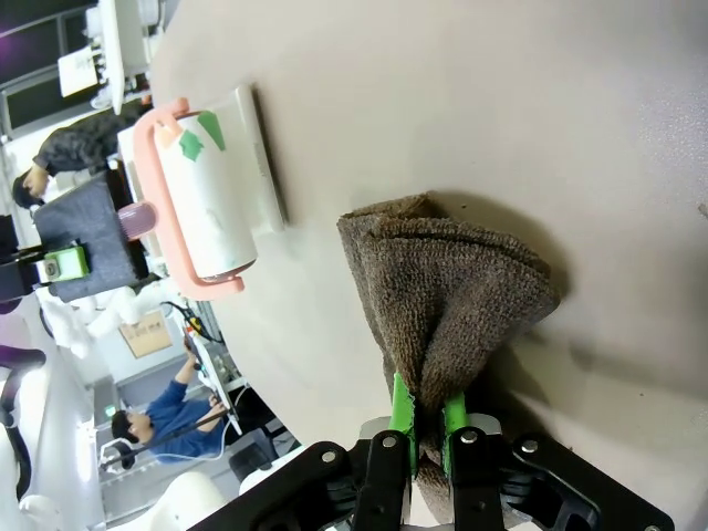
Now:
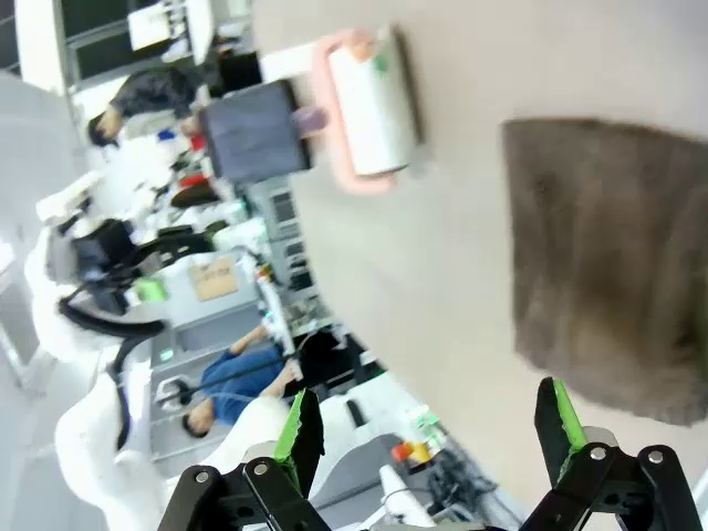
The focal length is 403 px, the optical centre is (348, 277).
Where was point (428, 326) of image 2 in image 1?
[328, 416]
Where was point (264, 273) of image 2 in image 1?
[192, 328]
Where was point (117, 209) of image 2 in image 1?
hidden
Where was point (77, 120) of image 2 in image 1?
[9, 171]
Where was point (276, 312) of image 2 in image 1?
[208, 366]
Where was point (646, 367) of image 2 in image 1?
hidden
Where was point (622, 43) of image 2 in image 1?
[512, 91]
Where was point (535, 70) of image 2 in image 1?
[396, 138]
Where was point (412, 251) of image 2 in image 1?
[298, 339]
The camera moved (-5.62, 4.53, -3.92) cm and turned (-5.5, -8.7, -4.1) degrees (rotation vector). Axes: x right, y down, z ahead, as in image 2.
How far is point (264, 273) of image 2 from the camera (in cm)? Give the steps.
In image 1: (192, 328)
Lens distortion: too large to triangulate
Estimated depth ≈ 223.6 cm
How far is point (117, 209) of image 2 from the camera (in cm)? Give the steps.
In image 1: hidden, so can't triangulate
Estimated depth ≈ 490.1 cm
